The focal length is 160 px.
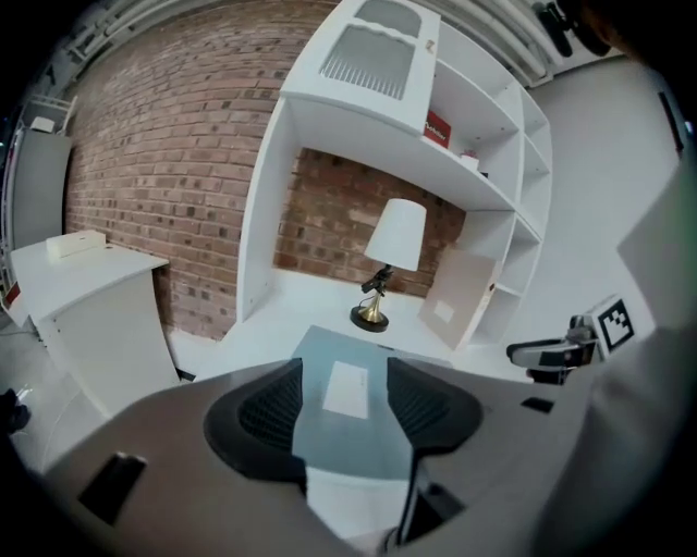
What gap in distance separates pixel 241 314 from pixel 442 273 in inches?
26.96

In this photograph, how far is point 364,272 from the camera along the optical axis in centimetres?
68.7

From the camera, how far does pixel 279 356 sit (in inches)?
11.88

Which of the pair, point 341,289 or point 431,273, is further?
point 431,273

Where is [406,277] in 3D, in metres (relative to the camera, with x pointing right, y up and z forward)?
(0.269, -0.001, 0.725)

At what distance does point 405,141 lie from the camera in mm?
308

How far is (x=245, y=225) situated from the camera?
0.937 feet

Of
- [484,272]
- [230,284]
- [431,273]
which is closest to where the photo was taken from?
[484,272]

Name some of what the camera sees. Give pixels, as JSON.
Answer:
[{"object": "brick wall", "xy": [163, 163]}]

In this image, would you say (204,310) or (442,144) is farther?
(204,310)

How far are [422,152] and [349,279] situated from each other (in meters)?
0.51

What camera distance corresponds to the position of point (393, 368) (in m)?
0.09

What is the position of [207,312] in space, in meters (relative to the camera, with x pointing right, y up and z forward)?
(-0.666, -0.167, 0.637)

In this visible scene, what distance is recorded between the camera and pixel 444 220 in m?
0.67

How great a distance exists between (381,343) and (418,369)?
1.281 feet

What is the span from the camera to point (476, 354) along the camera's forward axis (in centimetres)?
47.4

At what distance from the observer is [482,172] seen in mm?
443

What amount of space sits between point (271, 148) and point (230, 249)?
47.4 centimetres
